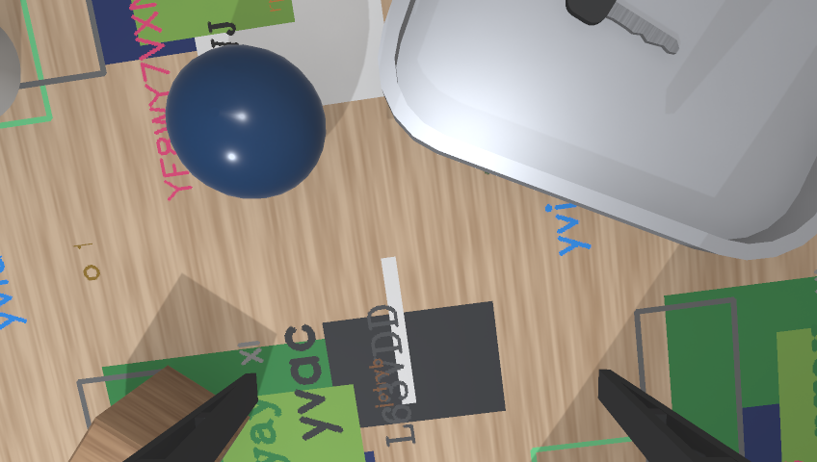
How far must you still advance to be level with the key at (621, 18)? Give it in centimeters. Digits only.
7.4
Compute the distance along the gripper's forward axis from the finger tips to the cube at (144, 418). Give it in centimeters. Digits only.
4.3
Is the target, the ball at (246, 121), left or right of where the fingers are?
left
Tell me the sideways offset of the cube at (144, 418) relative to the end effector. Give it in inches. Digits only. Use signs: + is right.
-4.4
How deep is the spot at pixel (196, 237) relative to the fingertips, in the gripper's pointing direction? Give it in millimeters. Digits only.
78
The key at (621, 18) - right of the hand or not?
Yes
